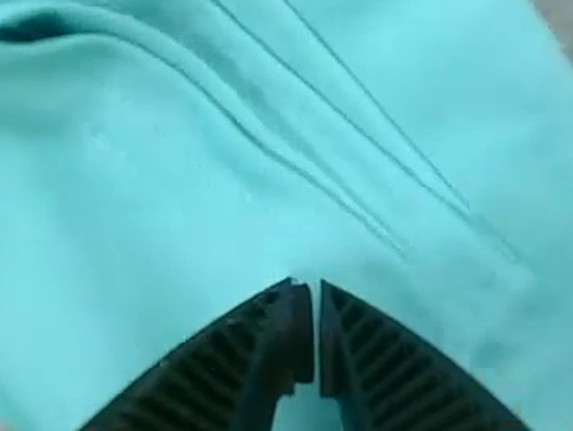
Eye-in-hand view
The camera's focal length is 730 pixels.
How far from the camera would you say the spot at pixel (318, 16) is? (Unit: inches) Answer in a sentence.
From the lens, the spot at pixel (318, 16) is about 5.2 in away.
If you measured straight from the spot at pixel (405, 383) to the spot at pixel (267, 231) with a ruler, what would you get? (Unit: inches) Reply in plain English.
Straight-line distance, the spot at pixel (405, 383) to the spot at pixel (267, 231): 1.8 in.
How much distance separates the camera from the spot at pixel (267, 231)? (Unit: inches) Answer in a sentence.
In this image, the depth of the spot at pixel (267, 231) is roughly 5.5 in.
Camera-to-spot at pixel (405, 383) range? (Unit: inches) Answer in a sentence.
The estimated depth of the spot at pixel (405, 383) from the camera is 4.1 in.
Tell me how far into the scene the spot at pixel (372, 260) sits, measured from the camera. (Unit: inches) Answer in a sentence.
From the viewpoint of this photo, the spot at pixel (372, 260) is 5.6 in away.
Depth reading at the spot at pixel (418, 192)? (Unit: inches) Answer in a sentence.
The spot at pixel (418, 192) lies at roughly 5.6 in from the camera.
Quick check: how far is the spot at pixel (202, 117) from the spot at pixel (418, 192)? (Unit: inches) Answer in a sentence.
A string stretched from the spot at pixel (202, 117) to the spot at pixel (418, 192) would measure 1.7 in.
